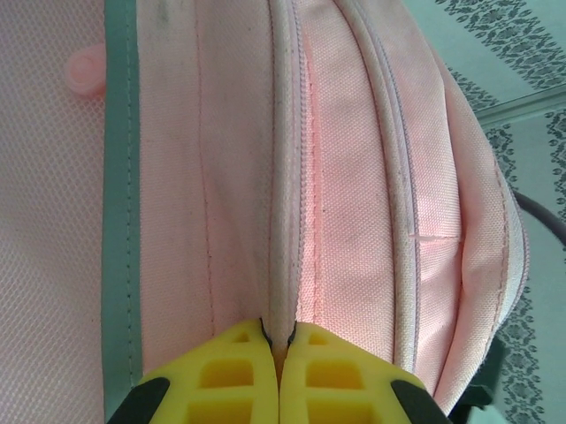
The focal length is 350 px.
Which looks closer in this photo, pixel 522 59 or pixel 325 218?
pixel 325 218

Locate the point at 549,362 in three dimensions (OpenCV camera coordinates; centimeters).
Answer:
(54.1, 29.3, 68.3)

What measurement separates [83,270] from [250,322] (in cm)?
6.7

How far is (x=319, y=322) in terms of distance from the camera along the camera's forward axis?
103 mm

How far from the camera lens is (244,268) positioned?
0.098 meters

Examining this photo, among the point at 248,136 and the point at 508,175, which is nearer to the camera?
the point at 248,136

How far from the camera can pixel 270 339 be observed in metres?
0.081

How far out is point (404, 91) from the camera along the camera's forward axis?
126 millimetres

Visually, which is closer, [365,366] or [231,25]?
[365,366]

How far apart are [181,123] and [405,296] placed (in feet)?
0.297

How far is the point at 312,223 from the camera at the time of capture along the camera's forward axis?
0.340ft

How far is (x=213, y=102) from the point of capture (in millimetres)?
105

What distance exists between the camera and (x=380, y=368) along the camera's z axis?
0.222ft

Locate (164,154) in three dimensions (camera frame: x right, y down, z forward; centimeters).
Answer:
(-3.6, -2.0, 11.2)

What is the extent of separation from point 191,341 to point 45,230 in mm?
65

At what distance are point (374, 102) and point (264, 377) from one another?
0.093m

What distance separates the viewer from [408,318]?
0.111 meters

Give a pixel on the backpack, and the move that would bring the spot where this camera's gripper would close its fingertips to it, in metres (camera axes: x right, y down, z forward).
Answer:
(354, 177), offset (0.024, -0.046, 0.017)
